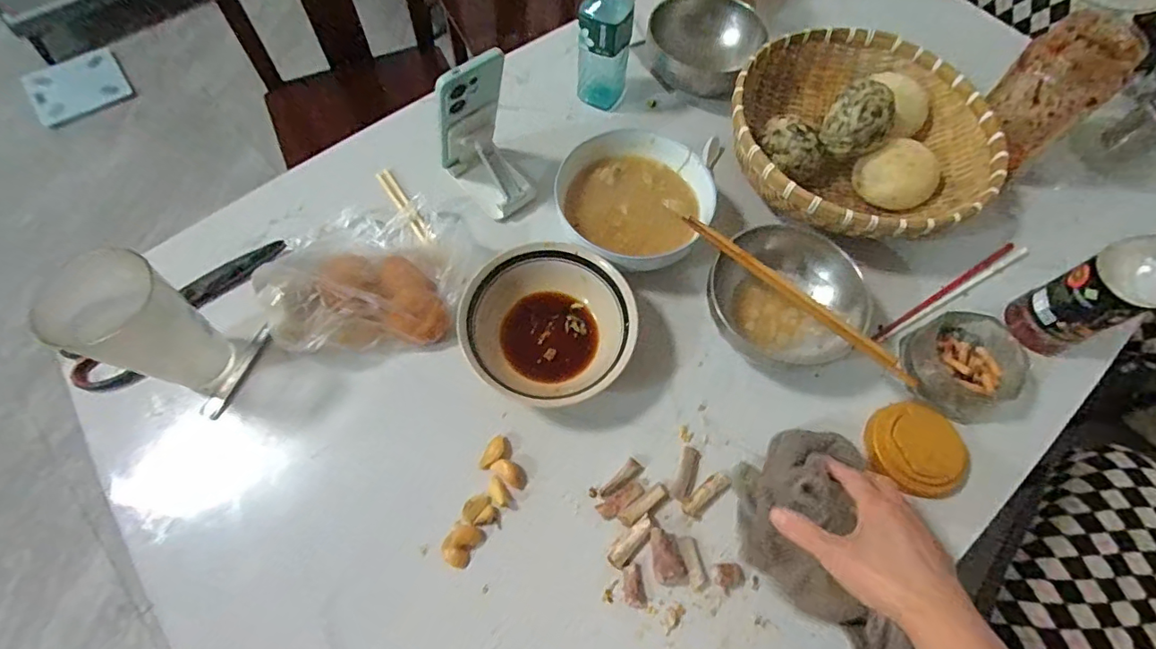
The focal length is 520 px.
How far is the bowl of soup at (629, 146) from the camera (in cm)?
59.3
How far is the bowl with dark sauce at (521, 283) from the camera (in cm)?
52.9
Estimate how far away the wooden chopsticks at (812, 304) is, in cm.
49.8
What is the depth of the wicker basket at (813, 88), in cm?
62.0
